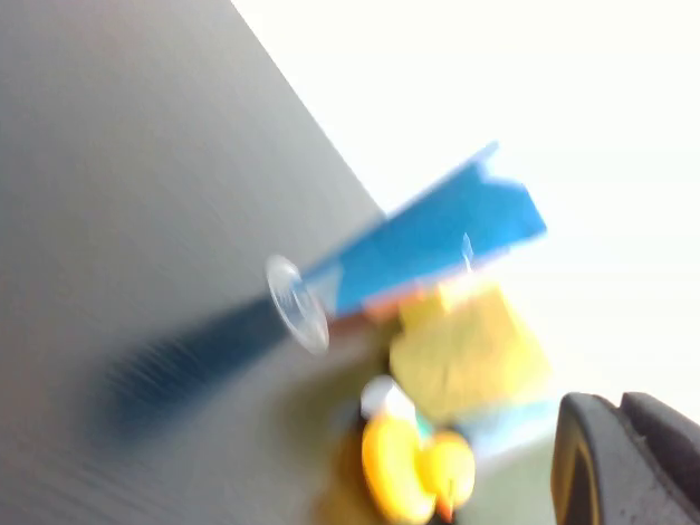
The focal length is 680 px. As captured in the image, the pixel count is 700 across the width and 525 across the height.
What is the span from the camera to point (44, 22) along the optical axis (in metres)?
0.27

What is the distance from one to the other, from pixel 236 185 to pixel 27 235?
177 millimetres

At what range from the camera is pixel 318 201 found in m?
0.50

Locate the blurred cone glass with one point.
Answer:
[424, 247]

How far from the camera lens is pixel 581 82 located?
0.58 meters

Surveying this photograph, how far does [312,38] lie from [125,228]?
14.93 inches

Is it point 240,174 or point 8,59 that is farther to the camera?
point 240,174

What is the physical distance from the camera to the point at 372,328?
446mm

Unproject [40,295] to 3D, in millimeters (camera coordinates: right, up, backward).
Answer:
(-84, -9, -186)

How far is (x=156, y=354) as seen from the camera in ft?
0.72

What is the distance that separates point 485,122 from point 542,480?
348 mm

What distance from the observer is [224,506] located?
0.682 feet

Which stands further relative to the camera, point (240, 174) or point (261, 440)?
point (240, 174)

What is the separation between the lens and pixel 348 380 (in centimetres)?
35.8

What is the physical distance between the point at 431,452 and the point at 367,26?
38.7cm

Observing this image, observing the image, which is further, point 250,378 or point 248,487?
point 250,378

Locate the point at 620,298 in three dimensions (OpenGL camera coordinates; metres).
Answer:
(0.264, -0.036, -0.667)

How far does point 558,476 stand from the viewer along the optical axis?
11.5 cm
